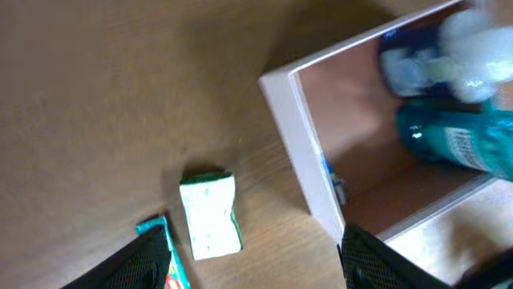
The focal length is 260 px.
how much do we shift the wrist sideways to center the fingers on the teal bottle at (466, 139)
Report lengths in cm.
20.5 cm to the right
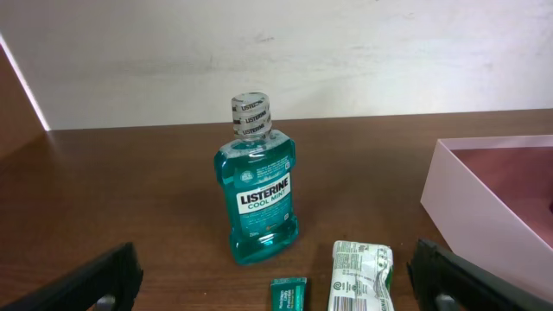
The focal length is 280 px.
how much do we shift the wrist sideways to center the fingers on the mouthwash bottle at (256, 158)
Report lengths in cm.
1.7 cm to the left
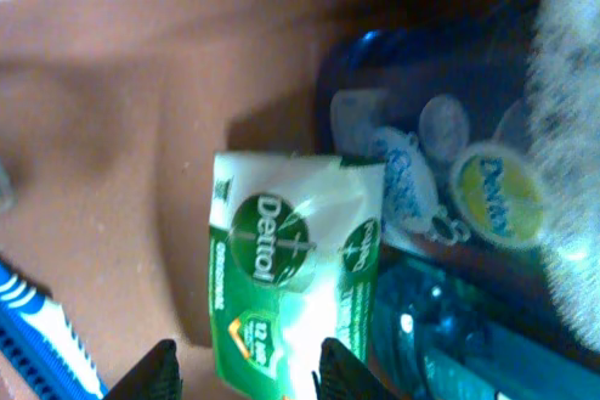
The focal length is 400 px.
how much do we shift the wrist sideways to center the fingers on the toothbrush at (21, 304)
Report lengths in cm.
7.5 cm to the left
